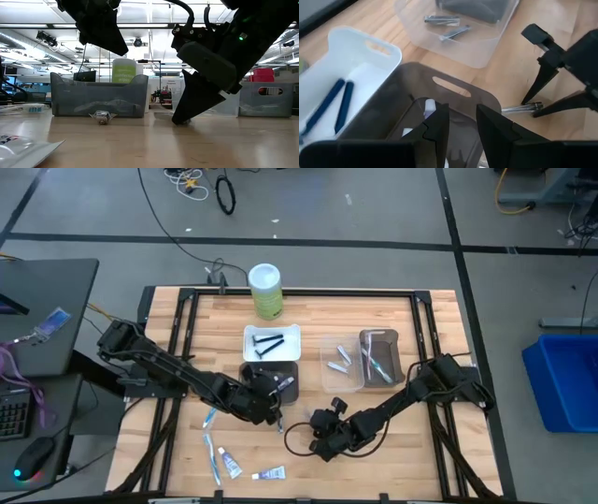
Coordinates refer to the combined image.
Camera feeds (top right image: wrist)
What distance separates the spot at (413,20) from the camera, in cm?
Approx. 36.3 cm.
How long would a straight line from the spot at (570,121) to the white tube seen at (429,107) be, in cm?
Approx. 22.4 cm.
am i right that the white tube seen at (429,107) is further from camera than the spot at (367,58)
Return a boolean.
False
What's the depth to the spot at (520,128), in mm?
Approx. 68 mm.
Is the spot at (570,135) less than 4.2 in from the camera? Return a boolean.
False
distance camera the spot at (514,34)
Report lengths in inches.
Approx. 13.2 in.
